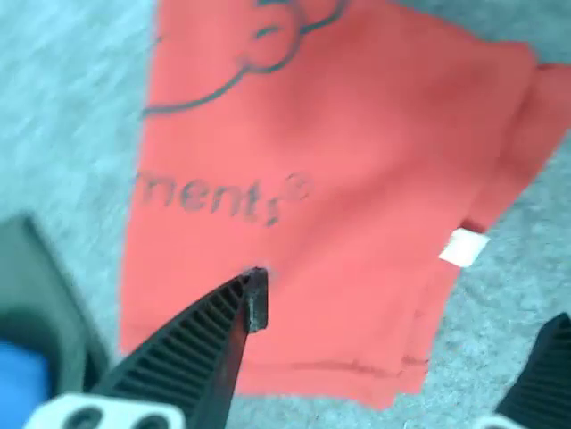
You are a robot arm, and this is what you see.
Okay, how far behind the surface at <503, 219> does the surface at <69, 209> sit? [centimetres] The front-to-back separation from the surface at <503, 219> back to the surface at <69, 209> is 2.7cm.
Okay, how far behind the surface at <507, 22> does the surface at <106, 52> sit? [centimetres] The front-to-back separation from the surface at <507, 22> back to the surface at <106, 52> is 2.4cm.
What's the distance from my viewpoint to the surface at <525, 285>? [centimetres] From where the picture was taken, the surface at <525, 285> is about 18.2cm away.
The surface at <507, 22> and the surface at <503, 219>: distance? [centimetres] The real-world distance between the surface at <507, 22> and the surface at <503, 219> is approximately 7.8cm.
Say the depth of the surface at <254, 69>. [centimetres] In camera coordinates, the surface at <254, 69> has a depth of 16.8cm.
